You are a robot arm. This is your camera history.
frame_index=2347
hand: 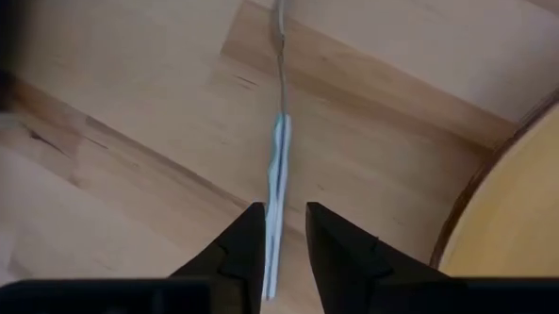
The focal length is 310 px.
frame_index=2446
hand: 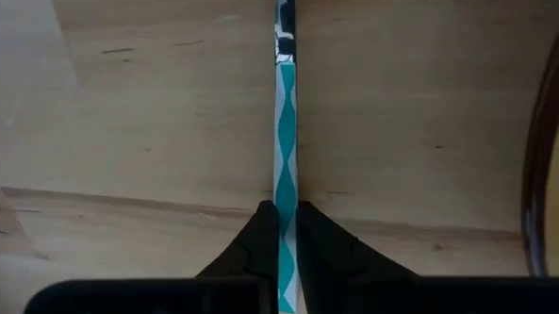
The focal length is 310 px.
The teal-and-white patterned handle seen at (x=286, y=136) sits three centimetres from the gripper's fingertips.
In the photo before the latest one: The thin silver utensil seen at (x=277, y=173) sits sixteen centimetres from the camera.
